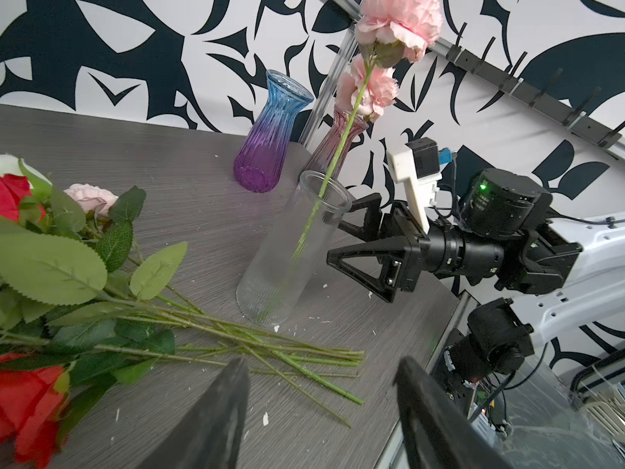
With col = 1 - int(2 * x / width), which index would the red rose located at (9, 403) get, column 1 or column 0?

Column 1.

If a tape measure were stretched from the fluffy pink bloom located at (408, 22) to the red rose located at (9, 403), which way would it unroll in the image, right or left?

Left.

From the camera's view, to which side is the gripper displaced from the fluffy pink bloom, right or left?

Left.

